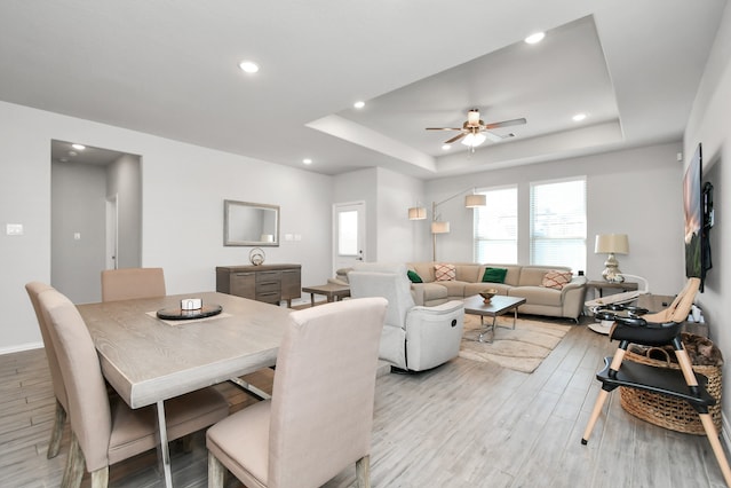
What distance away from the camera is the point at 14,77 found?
9.80 ft

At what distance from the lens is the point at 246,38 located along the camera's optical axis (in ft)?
8.02

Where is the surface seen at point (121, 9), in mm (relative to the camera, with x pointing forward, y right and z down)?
(2146, -1579, -1516)

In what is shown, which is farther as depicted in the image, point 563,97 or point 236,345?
point 563,97

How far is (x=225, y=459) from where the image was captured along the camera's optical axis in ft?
3.91

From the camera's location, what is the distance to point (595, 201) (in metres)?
5.47

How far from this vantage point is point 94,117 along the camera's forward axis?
391 cm

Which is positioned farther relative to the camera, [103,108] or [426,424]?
[103,108]

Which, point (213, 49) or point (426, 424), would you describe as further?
point (213, 49)

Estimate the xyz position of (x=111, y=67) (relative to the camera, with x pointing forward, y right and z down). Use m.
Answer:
(2.80, -2.15, -1.50)

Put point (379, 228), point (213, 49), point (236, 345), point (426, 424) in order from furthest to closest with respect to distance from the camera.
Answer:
point (379, 228) → point (213, 49) → point (426, 424) → point (236, 345)

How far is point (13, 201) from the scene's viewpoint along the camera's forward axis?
3569 mm

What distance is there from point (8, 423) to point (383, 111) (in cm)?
451

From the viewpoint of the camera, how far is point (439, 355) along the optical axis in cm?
300

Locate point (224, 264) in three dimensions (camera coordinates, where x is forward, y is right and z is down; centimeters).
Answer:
(530, -225, 32)

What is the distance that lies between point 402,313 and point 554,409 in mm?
1283

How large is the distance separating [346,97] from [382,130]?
6.08 ft

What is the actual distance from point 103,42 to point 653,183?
6793 mm

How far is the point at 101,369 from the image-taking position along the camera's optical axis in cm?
127

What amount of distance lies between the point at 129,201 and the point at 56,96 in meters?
1.94

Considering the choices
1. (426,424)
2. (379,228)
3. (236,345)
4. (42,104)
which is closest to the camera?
(236,345)

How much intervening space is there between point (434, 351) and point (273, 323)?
1.69m

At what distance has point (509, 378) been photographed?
9.49 feet
